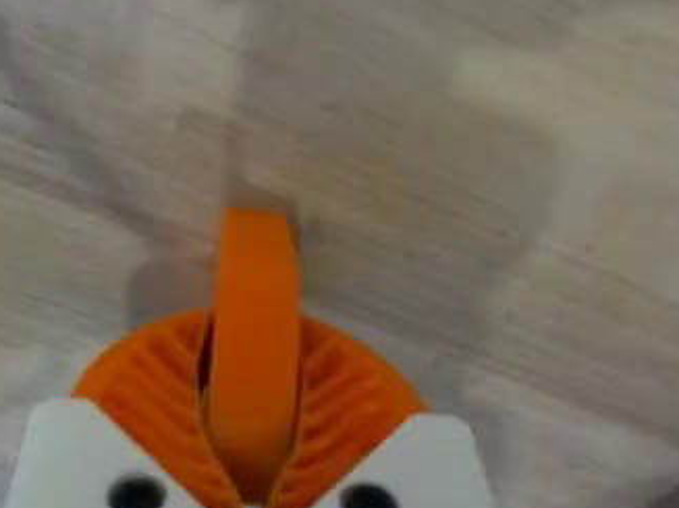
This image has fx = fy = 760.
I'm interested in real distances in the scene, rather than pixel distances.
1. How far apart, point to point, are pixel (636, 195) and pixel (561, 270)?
32 mm
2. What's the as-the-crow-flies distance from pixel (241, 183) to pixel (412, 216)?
55 mm
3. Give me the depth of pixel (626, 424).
289 mm
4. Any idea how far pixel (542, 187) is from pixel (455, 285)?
40 mm
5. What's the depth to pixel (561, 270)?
261 mm
